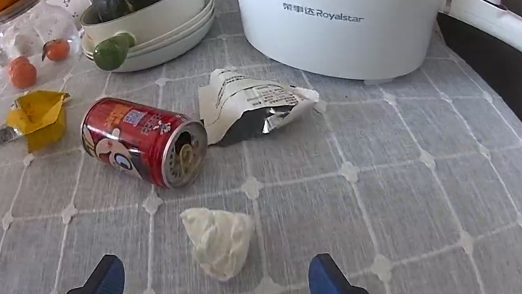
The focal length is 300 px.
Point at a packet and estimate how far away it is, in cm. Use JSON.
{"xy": [255, 110], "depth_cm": 20.9}
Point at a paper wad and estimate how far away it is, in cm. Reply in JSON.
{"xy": [220, 242], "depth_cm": 13.8}
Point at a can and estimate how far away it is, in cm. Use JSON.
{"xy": [143, 142], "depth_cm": 18.0}
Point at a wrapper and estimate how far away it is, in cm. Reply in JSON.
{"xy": [38, 118], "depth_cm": 24.5}
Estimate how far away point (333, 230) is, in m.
0.173
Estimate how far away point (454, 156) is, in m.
0.186
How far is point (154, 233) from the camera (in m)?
0.193
